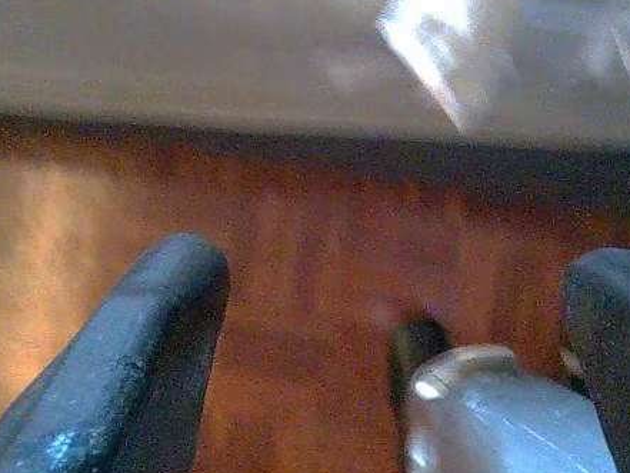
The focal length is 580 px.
Question: In terms of distance from the camera, does the spot at pixel (65, 443) exceed the spot at pixel (293, 189)? (Y/N)
Answer: N

Question: Work out how far the spot at pixel (216, 256) is from the camera's viewpoint. I need it in metres. Tell me briefly.
Answer: Depth: 0.097 m.

Question: Range to the spot at pixel (269, 406)? I need it in metres. Tell me briefly.
Answer: Its depth is about 0.683 m.

Question: From the viewpoint of this shot, is the spot at pixel (327, 222) under 2 m away? (Y/N)
Answer: Y

Question: Range to the spot at pixel (246, 256)? I need it in metres. Tell me briefly.
Answer: 0.682 m, roughly.

